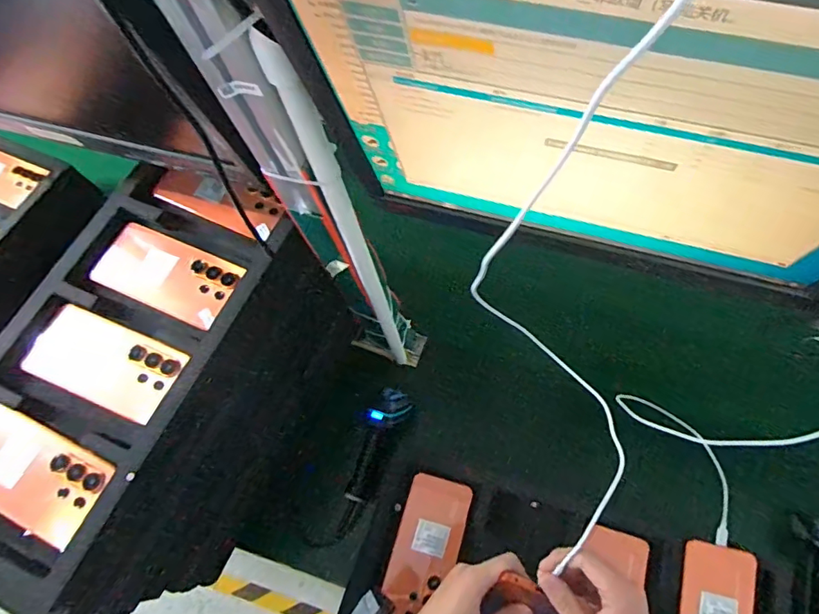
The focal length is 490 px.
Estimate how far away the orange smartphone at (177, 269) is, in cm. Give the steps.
Opposite edges: (107, 247), (227, 301)
True size across the line of sight ≈ 14.7 cm
Apparent size = √((227 - 107)² + (301 - 247)²) = 132 px
Distance = focal length × true size / apparent size = 490 × 14.7 / 132 = 54.6 cm
